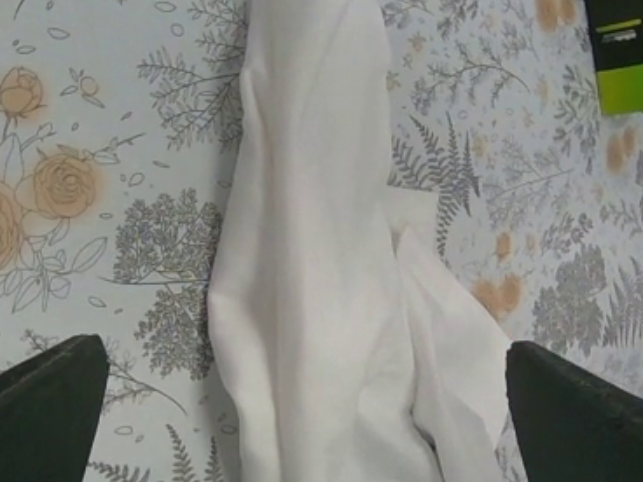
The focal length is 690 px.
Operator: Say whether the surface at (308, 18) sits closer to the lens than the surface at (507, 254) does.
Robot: Yes
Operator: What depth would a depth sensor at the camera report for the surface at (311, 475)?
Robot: 32.7 cm
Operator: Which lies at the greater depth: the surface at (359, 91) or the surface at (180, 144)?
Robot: The surface at (359, 91)
